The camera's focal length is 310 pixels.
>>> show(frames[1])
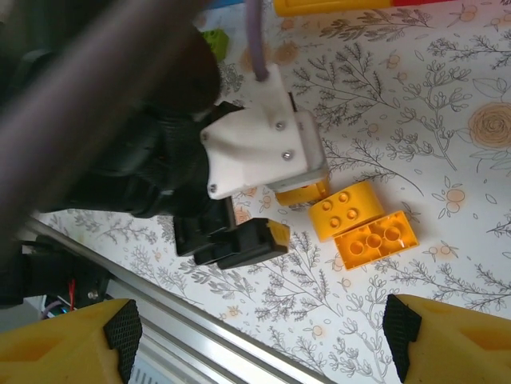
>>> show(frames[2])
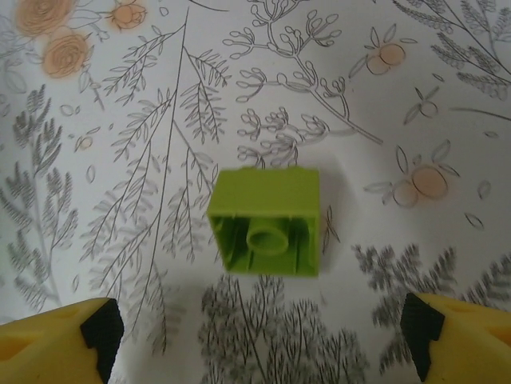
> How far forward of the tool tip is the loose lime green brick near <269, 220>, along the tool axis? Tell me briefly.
Still 0.9 centimetres.
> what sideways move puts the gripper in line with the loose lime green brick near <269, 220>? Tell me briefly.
About 0.2 centimetres to the right.
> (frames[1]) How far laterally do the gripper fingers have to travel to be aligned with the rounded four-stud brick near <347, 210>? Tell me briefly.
7.6 centimetres to the right, more or less.
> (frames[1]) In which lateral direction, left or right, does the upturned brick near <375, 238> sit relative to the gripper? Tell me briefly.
Right for the upturned brick near <375, 238>.
